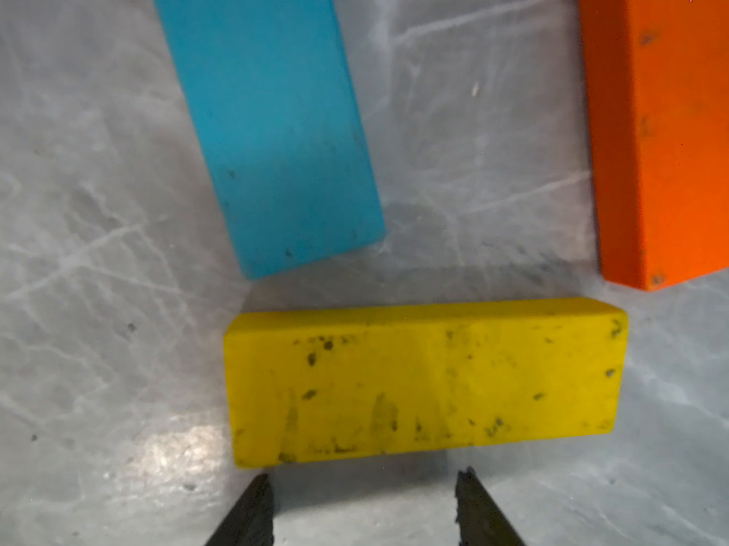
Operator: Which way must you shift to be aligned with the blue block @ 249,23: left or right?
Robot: left
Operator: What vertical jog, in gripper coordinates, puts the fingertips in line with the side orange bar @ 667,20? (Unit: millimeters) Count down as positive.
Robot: -100
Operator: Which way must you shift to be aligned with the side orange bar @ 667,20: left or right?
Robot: right
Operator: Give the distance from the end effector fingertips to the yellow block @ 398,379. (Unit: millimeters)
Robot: 36
